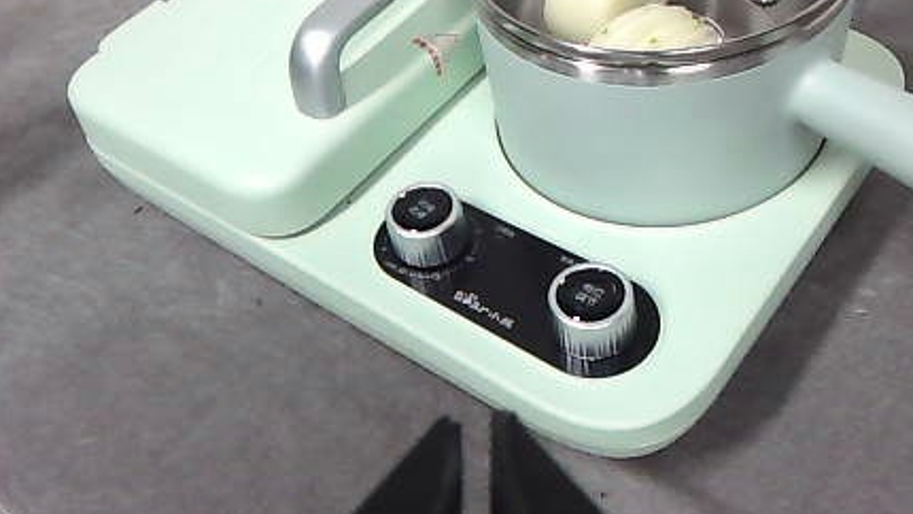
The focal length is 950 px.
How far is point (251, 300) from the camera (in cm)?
48.3
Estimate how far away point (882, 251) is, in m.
0.45
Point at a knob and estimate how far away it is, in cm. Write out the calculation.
Location: (427, 226)
Edge pixels: (414, 188), (440, 264)
Apparent size = √((440 − 414)² + (264 − 188)²) = 80 px
True size ≈ 3.6 cm
Depth = focal length × true size ÷ apparent size = 950 × 3.6 ÷ 80 = 42.8 cm
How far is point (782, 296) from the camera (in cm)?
39.6
